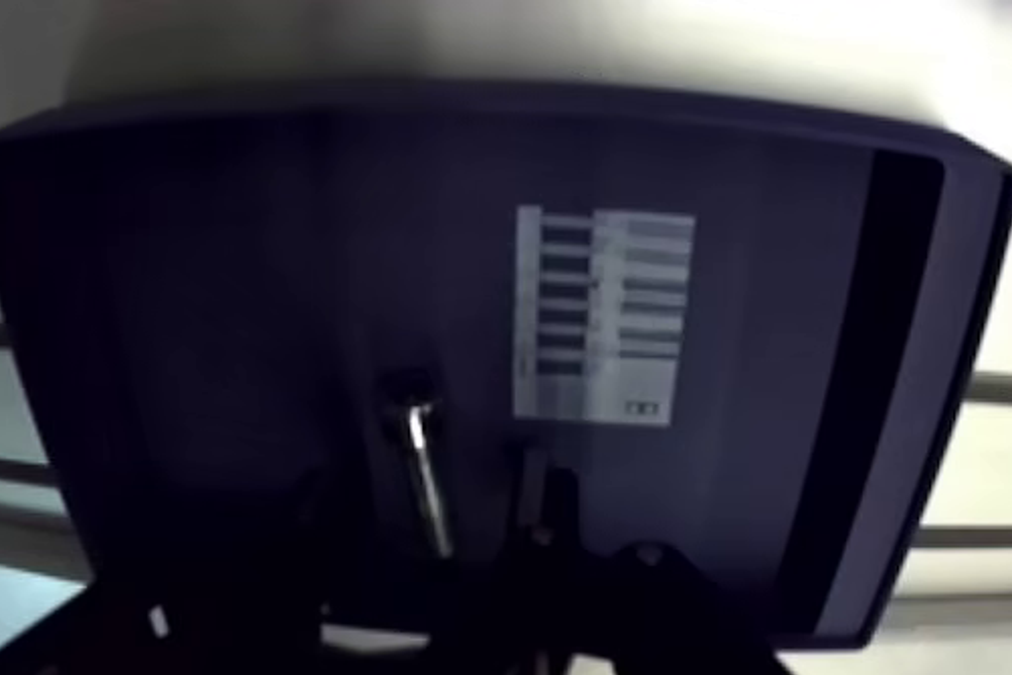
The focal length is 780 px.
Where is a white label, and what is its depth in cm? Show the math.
Location: (604, 261)
Edges: (516, 311), (683, 320)
Span in the image = √((683 − 516)² + (320 − 311)²) = 167 px
Real span ≈ 3.6 cm
Depth = focal length × real span ÷ span in the image = 780 × 3.6 ÷ 167 = 16.8 cm
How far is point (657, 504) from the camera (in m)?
0.189
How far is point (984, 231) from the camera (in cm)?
12.7
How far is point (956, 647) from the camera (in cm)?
21.3
